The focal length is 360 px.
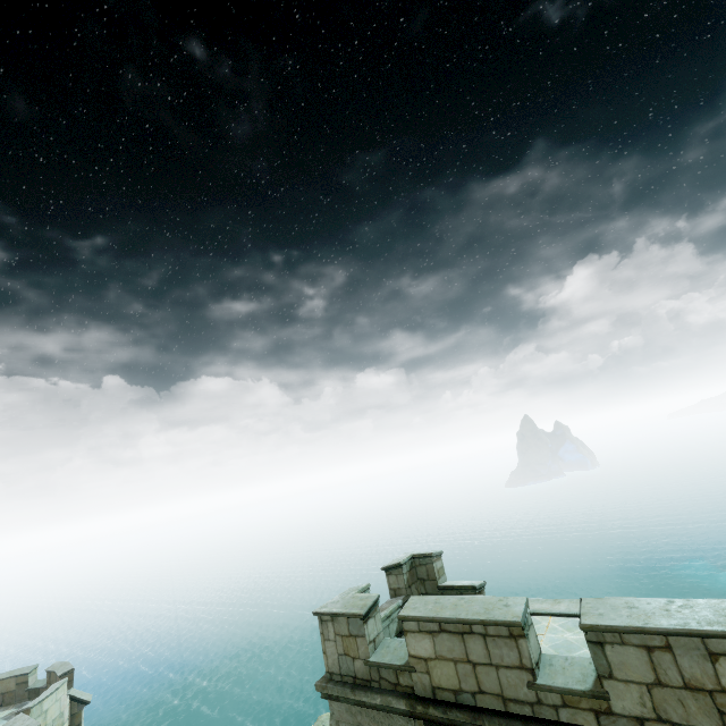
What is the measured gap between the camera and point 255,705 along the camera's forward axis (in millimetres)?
55062

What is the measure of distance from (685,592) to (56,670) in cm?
8213

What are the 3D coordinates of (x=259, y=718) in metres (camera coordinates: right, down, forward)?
(-15.21, 52.11, 53.19)

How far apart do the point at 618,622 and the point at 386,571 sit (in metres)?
6.15

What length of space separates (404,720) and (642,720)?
3.75 meters

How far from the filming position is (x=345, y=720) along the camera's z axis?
7023 mm

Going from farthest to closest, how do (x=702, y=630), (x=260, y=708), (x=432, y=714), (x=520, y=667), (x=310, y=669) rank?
(x=310, y=669), (x=260, y=708), (x=432, y=714), (x=520, y=667), (x=702, y=630)

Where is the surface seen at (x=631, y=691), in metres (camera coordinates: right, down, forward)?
(3.46, 4.23, 4.68)

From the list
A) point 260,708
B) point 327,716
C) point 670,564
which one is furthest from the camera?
point 670,564

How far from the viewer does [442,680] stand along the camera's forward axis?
6047 mm

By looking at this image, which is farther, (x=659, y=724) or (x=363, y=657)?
(x=363, y=657)

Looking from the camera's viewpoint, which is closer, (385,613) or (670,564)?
(385,613)

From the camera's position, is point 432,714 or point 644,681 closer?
point 644,681

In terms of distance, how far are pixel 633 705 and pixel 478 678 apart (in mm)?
2065

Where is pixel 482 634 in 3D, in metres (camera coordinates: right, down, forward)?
(1.90, 4.32, 5.77)

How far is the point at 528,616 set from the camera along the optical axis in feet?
19.0

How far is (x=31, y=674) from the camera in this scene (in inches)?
817

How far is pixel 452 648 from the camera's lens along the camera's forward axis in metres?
6.02

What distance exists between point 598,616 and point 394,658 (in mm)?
3706

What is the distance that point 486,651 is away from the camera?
5719 mm

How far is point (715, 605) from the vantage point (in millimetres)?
4637

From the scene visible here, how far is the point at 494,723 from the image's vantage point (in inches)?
213

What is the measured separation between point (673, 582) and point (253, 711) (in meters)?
71.9
